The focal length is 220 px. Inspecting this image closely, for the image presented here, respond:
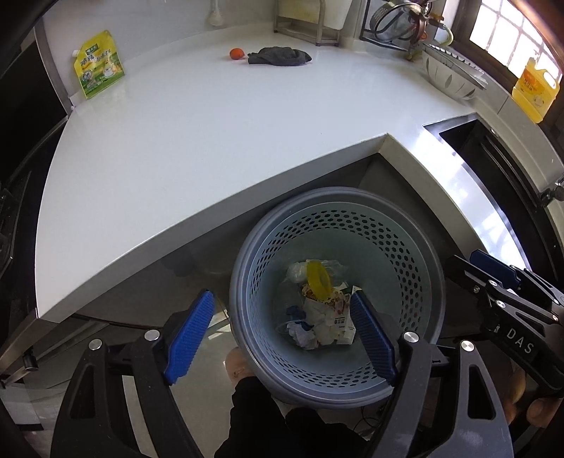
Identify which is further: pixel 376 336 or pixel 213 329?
pixel 213 329

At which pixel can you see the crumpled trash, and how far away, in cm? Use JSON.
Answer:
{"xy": [319, 317], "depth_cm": 41.8}

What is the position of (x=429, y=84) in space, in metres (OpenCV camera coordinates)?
(0.403, -0.414, 0.375)

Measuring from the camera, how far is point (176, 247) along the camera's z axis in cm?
18.6

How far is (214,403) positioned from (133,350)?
954mm

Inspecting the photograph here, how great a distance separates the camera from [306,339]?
393 mm

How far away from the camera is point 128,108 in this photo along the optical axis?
0.248 m

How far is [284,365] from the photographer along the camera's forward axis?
0.748 feet

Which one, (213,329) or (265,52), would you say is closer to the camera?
(265,52)

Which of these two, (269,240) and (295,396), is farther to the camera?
(269,240)

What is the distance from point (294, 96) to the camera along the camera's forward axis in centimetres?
25.2

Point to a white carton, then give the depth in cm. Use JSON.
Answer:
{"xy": [344, 326], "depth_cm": 38.8}

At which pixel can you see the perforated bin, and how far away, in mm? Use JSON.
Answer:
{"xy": [405, 247], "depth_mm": 274}

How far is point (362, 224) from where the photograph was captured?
0.308 m

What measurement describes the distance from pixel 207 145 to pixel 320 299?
1.113ft

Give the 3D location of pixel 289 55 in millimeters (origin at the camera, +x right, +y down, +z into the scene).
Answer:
(14, -326, 291)

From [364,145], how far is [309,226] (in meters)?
0.142

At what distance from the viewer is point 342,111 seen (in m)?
0.243

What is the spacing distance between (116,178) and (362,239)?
35.9 cm

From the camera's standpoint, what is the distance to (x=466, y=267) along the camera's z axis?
0.376 feet
